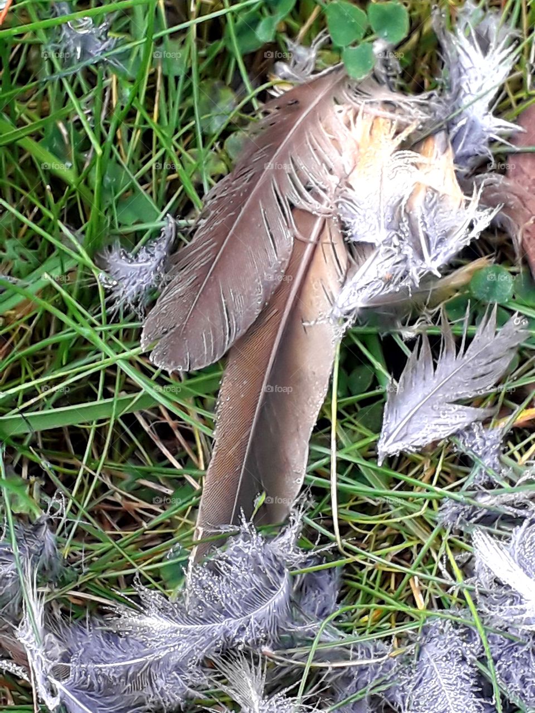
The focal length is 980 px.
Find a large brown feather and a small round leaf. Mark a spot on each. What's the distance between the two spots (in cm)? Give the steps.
Large brown feather: at (277, 384), depth ≈ 26.0 cm
Small round leaf: at (492, 284), depth ≈ 26.1 cm
Offset in the image plane ≈ 6.4 cm
Depth offset = 26.1 − 26.0 = 0.1 cm
Total distance = √(offset in the image plane² + depth offset²) = √(6.4² + 0.1²) = 6.4 cm
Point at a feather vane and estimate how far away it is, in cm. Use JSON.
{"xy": [446, 386], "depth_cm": 25.9}
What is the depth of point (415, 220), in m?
0.25
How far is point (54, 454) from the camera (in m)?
0.28
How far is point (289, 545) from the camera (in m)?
0.26
